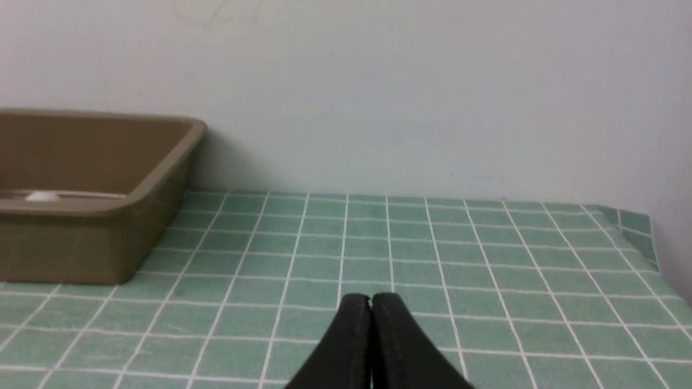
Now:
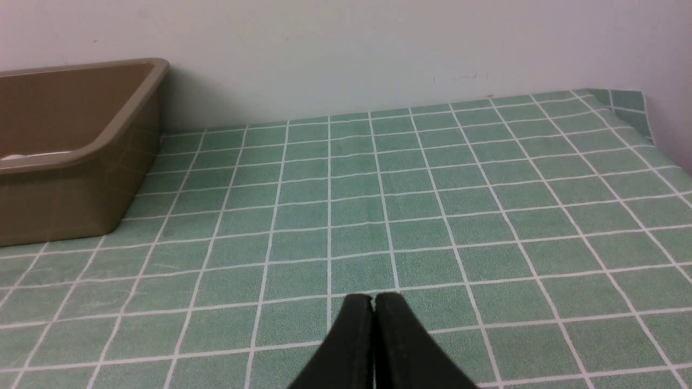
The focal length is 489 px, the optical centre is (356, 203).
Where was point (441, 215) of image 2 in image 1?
[448, 313]
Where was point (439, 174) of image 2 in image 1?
[449, 270]
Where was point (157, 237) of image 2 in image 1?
[168, 296]
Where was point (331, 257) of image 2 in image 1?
hidden
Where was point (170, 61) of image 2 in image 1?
[208, 123]
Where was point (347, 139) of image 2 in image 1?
[363, 220]
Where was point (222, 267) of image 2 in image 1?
[228, 336]
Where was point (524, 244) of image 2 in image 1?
[528, 357]
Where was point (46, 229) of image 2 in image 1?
[62, 271]
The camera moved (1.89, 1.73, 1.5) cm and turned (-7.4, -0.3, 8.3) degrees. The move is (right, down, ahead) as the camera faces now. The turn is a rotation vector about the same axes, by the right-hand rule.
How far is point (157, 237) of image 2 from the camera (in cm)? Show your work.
Same point in image 1: (168, 296)
Lens distortion: small
Without the rotation = (168, 296) rotated by (7.4, 0.3, -8.3) degrees = (185, 257)
Shift in x = 185 - 157 = 28 px
Pixels from centre = 185 - 356 = -171 px
Depth = (focal length * move right - pixels from centre * move ahead) / shift = (489 * 1.89 - (-171) * 1.5) / 28 = (924.21 - (-256.5)) / 28 = 1180.71 / 28 = 42.2 cm
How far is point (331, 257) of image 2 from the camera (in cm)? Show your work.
Same point in image 1: hidden, so can't triangulate
Estimated depth ≈ 37.8 cm
